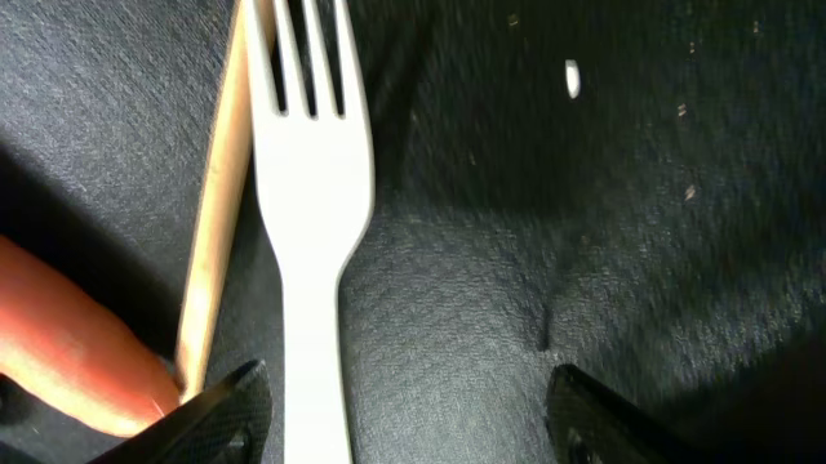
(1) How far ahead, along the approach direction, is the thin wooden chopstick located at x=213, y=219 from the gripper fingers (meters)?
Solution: 0.017 meters
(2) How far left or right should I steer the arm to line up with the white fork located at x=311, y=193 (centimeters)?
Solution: left 2.1 centimeters
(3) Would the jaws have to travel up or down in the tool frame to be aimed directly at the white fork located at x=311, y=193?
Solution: up
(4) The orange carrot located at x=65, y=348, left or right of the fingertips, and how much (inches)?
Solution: left 3.2 inches
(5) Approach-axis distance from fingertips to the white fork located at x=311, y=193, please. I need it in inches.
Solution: 0.6 inches
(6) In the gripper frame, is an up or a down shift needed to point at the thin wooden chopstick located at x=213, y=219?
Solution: up
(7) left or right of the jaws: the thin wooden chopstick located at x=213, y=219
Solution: left
